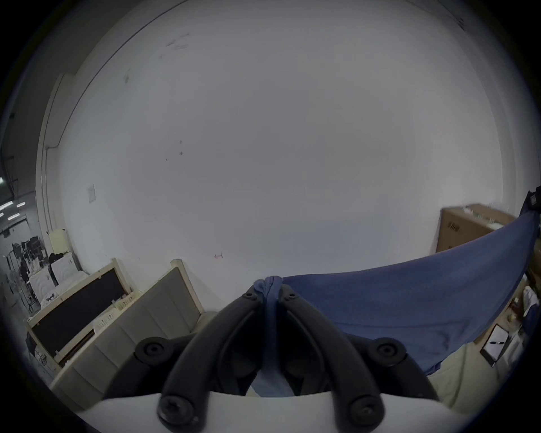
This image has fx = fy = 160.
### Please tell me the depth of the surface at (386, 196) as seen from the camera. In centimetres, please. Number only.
59.1

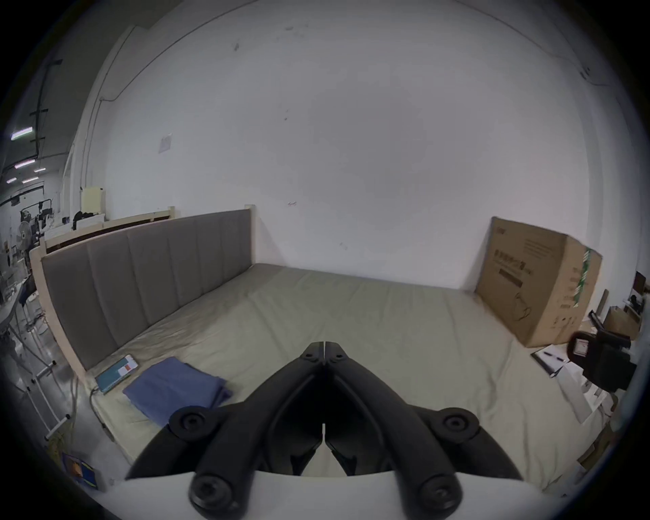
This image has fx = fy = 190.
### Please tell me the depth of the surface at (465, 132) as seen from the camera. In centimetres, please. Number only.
76.2

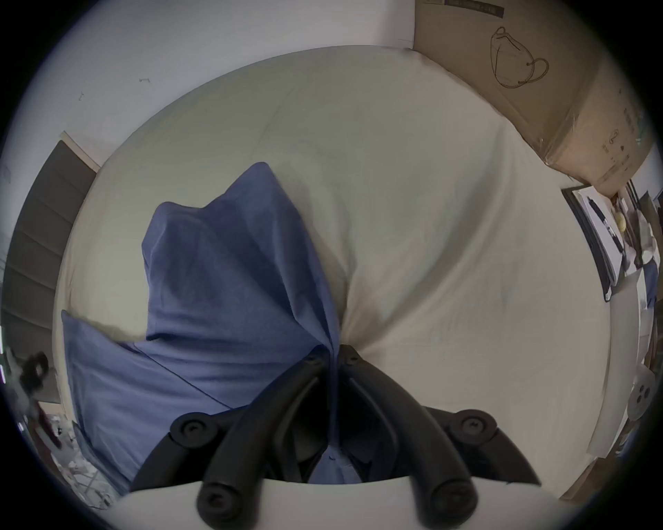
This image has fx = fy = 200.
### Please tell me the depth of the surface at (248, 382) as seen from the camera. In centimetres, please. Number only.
11.4

